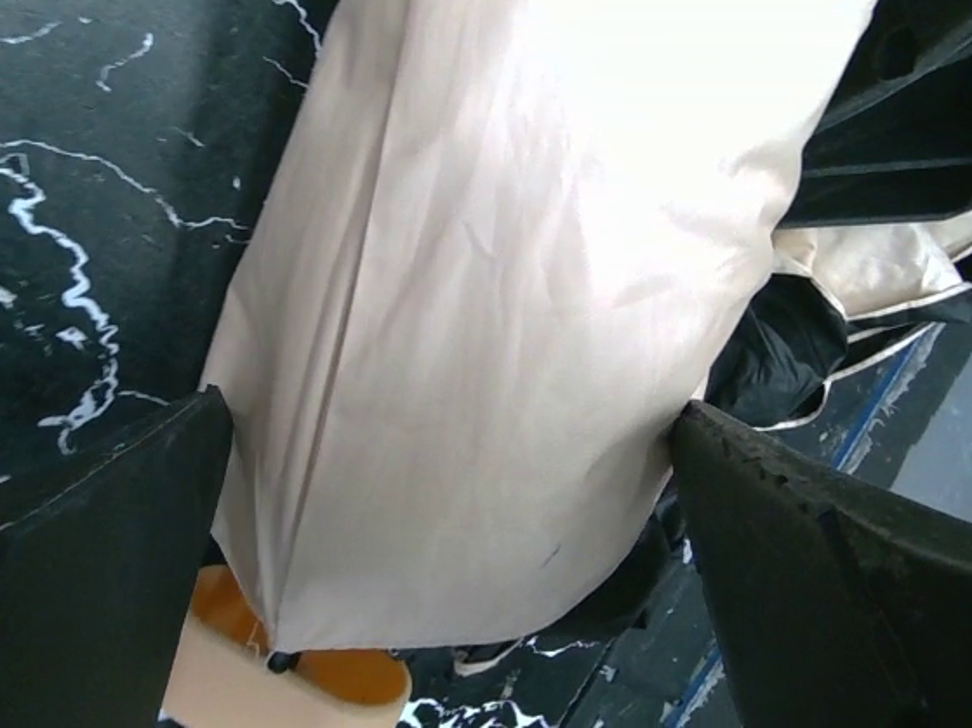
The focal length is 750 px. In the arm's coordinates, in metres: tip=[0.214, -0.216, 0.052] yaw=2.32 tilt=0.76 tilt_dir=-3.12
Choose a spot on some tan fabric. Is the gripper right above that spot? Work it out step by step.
Tan fabric: pixel (508, 266)
Spot straight below the gripper: (444, 407)
Error right in the picture ≈ -0.005 m, after correcting for the viewing angle (in raw pixels, the point is right of the landing spot)
Error up in the picture ≈ 0.036 m
Picture right, in the arm's axes = (cos(yaw), sin(yaw)) = (cos(2.32), sin(2.32)) = (-0.681, 0.732)
Picture up, in the arm's axes = (-sin(yaw), cos(yaw)) = (-0.732, -0.681)
Move = error right × picture right + error up × picture up = -0.005 × (-0.681, 0.732) + 0.036 × (-0.732, -0.681) = (-0.023, -0.028) m
Target = tip + move = (0.214, -0.216) + (-0.023, -0.028) = (0.191, -0.244) m
Length of the move = √((-0.023)² + (-0.028)²) = 0.036 m
Lined up (within 0.02 m)? 0.036 ≥ 0.02, so no
